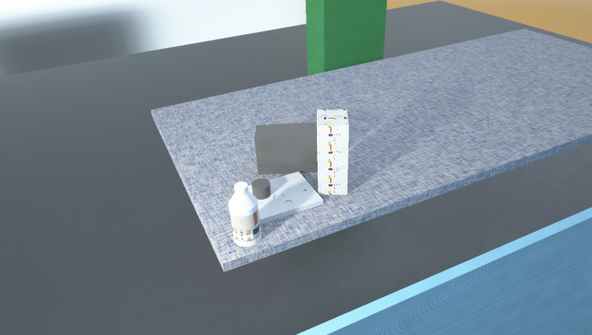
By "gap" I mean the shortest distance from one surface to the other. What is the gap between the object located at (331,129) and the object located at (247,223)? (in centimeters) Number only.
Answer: 20
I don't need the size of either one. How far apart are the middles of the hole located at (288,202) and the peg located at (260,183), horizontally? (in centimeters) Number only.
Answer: 8
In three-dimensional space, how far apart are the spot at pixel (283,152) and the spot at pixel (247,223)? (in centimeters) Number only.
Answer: 31
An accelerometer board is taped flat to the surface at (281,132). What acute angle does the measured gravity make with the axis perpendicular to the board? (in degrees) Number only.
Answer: 1
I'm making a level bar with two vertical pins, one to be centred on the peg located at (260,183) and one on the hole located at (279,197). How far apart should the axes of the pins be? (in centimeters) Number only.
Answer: 5
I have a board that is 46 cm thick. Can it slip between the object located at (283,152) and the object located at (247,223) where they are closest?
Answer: No.
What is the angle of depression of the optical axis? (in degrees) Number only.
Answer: 33
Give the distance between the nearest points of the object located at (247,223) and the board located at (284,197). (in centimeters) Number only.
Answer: 2
